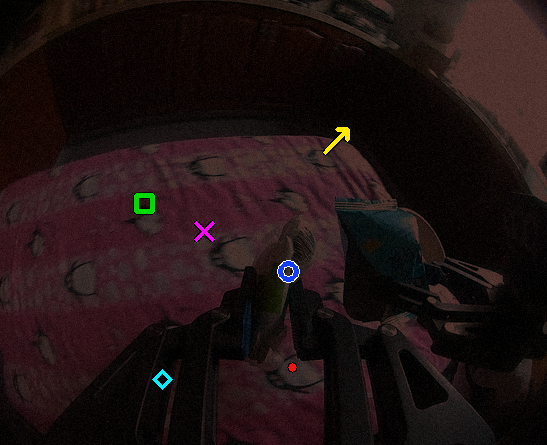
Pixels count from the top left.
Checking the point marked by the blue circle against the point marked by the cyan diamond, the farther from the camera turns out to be the point marked by the blue circle.
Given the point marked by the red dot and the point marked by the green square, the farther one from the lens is the point marked by the green square.
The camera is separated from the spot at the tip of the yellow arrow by 150.2 cm.
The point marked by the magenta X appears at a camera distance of 23.7 cm.
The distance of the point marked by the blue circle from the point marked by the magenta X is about 16.6 cm.
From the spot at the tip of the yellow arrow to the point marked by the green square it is 166.1 cm.
